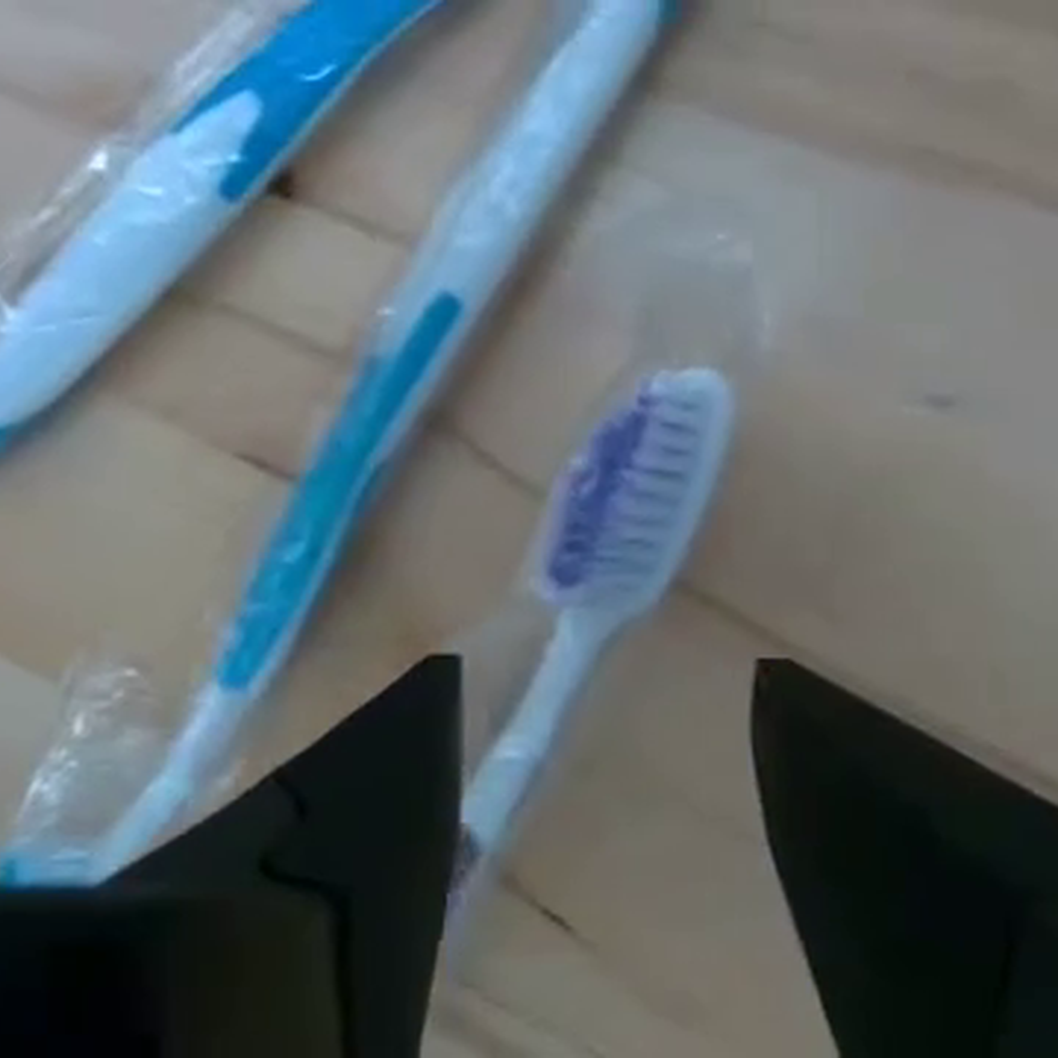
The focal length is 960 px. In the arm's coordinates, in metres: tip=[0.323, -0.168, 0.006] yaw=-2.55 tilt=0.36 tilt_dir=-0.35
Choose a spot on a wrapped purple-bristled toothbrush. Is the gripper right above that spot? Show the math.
Wrapped purple-bristled toothbrush: at (589, 589)
Spot straight below the gripper: (625, 668)
Error right in the picture: about -0.004 m
Error up in the picture: about 0.010 m
Picture right, in the arm's axes = (cos(yaw), sin(yaw)) = (cos(-2.55), sin(-2.55)) = (-0.830, -0.558)
Picture up, in the arm's axes = (-sin(yaw), cos(yaw)) = (0.558, -0.830)
Move = error right * picture right + error up * picture up = -0.004 * (-0.830, -0.558) + 0.010 * (0.558, -0.830) = (0.009, -0.006) m
New position = tip + move = (0.323, -0.168) + (0.009, -0.006) = (0.332, -0.174) m
Distance to move = sqrt(0.009^2 + (-0.006)^2) = 0.011 m
Lined up (within 0.02 m)? 0.011 < 0.02, so yes
